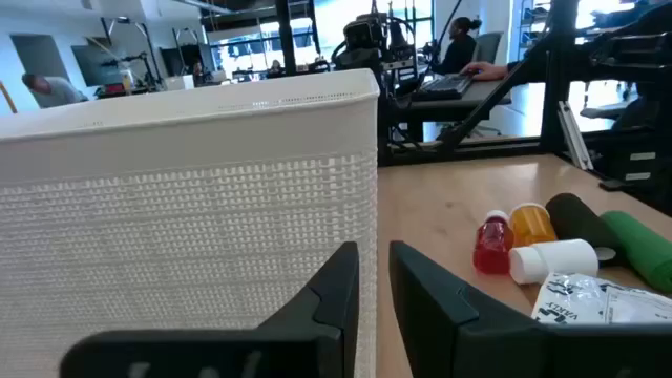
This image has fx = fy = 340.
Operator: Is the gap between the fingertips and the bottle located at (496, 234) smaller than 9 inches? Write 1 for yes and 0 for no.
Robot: 0
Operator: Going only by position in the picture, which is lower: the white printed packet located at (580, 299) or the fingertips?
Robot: the white printed packet located at (580, 299)
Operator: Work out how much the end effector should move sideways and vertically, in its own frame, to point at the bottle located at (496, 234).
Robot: right: 6.8 inches; down: 4.9 inches
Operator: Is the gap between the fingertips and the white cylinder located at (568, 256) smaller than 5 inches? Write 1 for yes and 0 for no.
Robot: 0
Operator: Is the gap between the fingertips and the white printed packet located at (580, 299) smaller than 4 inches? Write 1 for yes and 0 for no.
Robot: 0
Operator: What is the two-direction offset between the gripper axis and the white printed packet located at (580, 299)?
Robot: right: 7.5 inches; down: 4.9 inches
